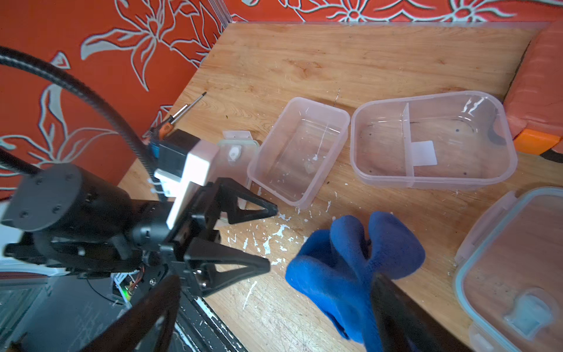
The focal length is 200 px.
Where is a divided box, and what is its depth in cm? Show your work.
Location: (433, 140)
Edge pixels: (427, 95), (436, 189)
Span in pixels = √((436 − 427)² + (189 − 95)²) = 94 px
True span ≈ 14.9 cm
Depth = focal length × true span / span in pixels = 200 × 14.9 / 94 = 31.7 cm
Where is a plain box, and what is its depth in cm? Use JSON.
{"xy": [299, 152], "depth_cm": 44.4}
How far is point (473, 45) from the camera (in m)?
0.39
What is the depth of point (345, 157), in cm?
40.0
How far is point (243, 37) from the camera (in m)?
0.69
